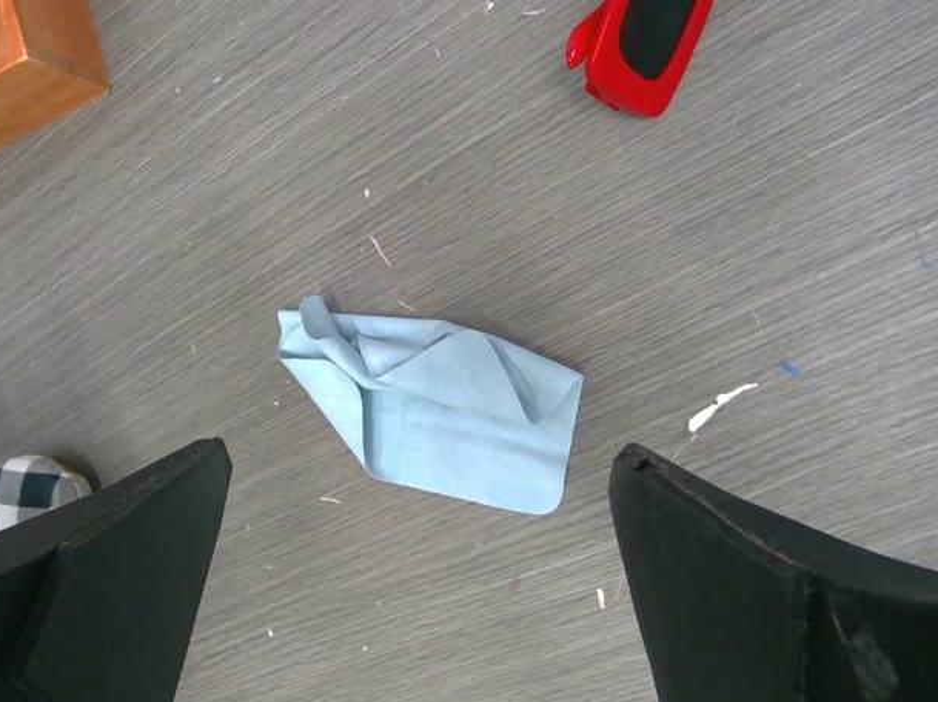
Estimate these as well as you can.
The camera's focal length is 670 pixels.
is the light blue cloth at (450,408) more right than the gripper fingers
Answer yes or no. -> yes
the plaid case at (33,485) less than 0.15m from the end effector fingertips
Answer yes or no. -> no
Advance the TCP 0.2m along its approach direction: would it remain short of the light blue cloth at (450,408)? Answer yes or no. -> no
